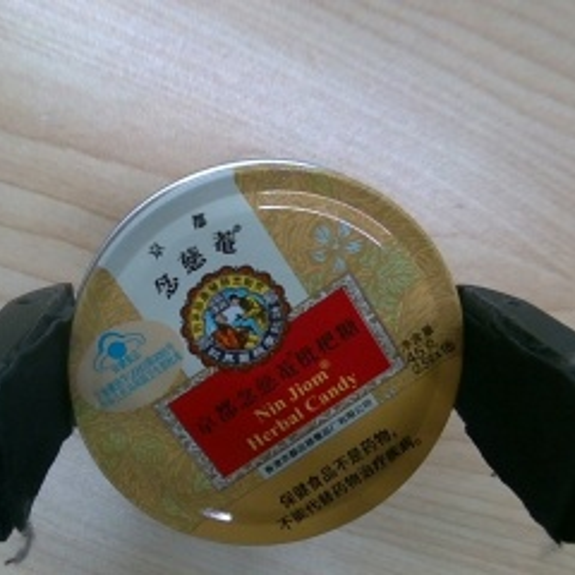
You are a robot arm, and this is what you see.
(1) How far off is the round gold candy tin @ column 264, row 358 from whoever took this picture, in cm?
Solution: Approx. 7.6 centimetres.
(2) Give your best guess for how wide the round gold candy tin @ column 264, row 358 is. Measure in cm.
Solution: Approx. 6.0 centimetres.
